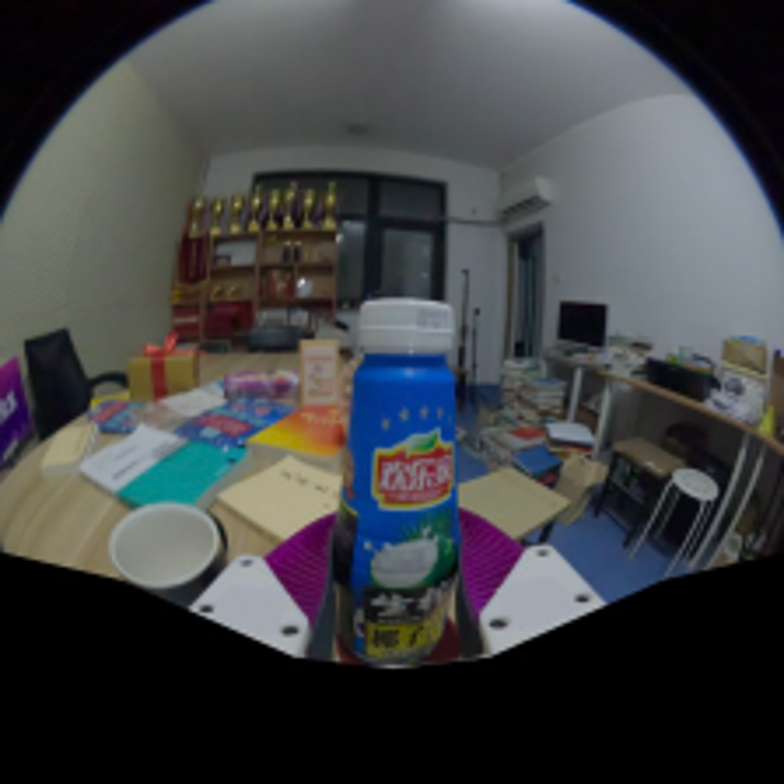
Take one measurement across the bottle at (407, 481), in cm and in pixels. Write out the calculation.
Real span: about 3.6 cm
Edges: (344, 481), (453, 481)
Span in the image = 453 - 344 = 109 px
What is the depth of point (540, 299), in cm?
305.2
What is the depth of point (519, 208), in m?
2.825
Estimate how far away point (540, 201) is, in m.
2.414
